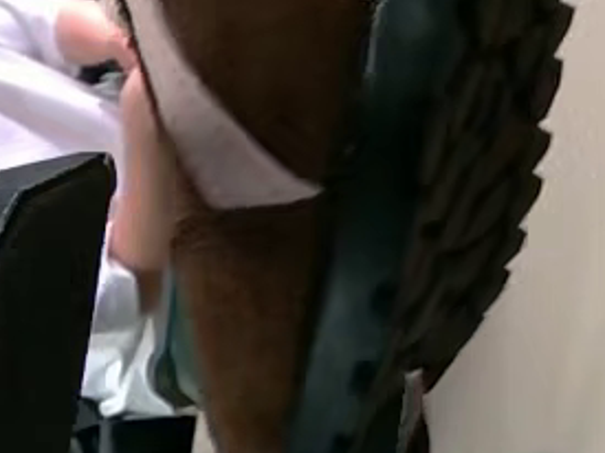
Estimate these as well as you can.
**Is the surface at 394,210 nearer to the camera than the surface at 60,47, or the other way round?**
the surface at 394,210

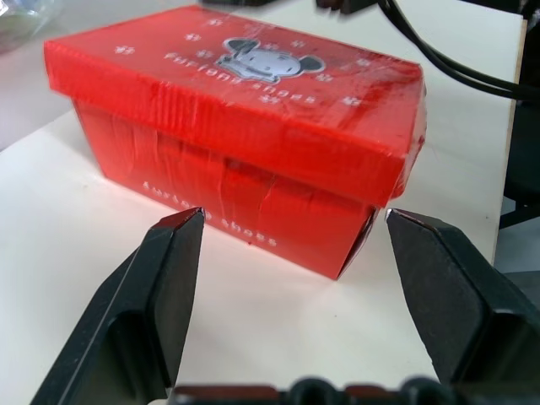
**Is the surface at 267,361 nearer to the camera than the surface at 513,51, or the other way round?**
the surface at 267,361

